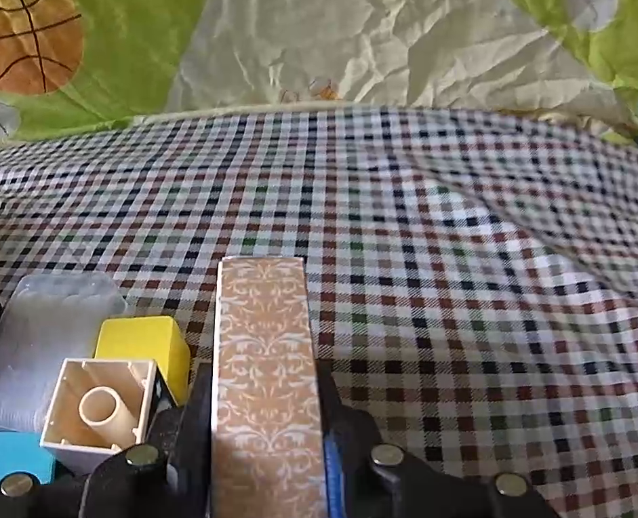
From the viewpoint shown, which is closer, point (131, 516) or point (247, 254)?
point (131, 516)

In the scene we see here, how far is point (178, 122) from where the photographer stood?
12.98 inches

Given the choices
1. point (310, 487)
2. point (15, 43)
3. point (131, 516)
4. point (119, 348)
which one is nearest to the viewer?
point (131, 516)

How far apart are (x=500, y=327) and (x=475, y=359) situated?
0.079 ft

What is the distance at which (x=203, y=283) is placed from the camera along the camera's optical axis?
0.633 feet

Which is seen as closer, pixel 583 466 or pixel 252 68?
pixel 583 466

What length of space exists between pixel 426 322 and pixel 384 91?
216 mm

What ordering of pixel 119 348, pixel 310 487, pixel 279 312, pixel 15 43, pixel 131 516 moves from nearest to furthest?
pixel 131 516, pixel 310 487, pixel 279 312, pixel 119 348, pixel 15 43

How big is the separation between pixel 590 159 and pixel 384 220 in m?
0.190

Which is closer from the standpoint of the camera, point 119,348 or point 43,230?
point 119,348

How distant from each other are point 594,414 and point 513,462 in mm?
49

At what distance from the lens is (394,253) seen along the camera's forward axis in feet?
0.699

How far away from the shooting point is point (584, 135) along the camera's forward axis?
0.295m

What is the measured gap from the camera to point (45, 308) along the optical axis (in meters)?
0.147

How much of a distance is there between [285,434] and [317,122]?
0.273m

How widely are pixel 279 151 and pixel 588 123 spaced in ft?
0.917

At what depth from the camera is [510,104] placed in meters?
0.310

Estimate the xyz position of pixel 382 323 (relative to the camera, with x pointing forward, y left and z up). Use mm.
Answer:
(179, -28, -28)

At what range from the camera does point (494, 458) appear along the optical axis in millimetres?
132

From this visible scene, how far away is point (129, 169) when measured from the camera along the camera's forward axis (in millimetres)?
269

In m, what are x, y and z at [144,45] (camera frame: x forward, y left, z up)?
(0.274, 0.130, 0.169)

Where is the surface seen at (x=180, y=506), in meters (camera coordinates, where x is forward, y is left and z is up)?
(0.065, 0.025, -0.047)

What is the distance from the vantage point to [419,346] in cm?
17.0
